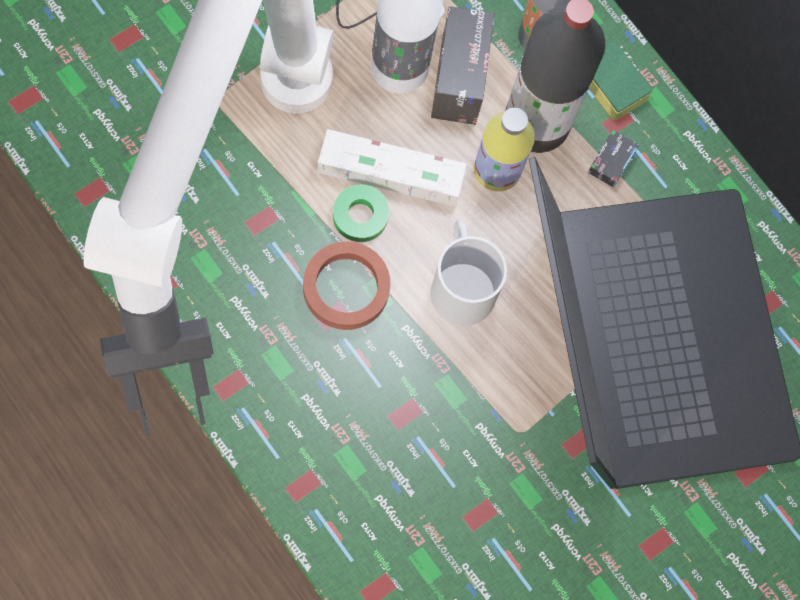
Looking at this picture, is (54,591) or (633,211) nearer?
(633,211)

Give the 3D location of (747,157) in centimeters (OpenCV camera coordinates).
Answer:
(54.8, -22.5, 256.4)

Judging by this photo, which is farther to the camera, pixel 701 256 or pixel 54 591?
pixel 54 591

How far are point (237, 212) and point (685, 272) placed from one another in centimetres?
56.6

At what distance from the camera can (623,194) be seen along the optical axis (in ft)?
6.801

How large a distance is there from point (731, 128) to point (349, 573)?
1047mm

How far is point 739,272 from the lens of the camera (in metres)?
2.041

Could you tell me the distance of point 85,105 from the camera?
6.754ft

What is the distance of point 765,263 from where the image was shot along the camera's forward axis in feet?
6.766

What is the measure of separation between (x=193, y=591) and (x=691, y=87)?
1115 millimetres

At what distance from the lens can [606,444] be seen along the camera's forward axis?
1.932m

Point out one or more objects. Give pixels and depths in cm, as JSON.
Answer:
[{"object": "bottle", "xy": [504, 150], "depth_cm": 194.7}]

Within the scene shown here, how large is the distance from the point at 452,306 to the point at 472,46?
13.23 inches

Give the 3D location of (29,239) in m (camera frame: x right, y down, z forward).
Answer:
(-0.607, -0.099, 2.663)

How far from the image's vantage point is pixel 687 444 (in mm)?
1971

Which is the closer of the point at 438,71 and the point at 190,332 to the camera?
the point at 190,332

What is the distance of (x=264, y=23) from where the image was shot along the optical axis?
2109mm

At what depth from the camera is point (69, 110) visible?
2055mm
